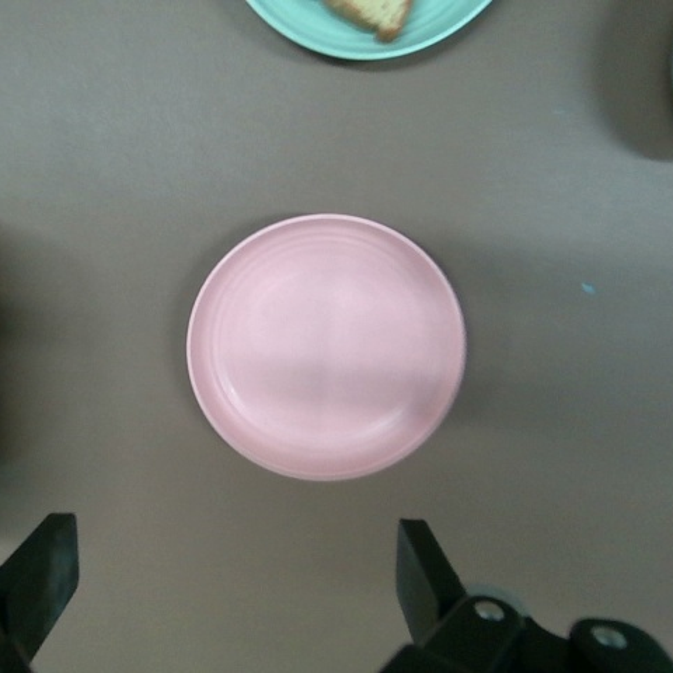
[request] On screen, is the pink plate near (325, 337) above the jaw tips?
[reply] Yes.
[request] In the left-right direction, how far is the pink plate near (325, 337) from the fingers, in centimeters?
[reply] For the pink plate near (325, 337): 5.0 cm to the right.
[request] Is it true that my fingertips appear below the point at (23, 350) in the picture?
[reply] Yes.
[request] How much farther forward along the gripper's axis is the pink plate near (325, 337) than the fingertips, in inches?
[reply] Still 9.7 in.
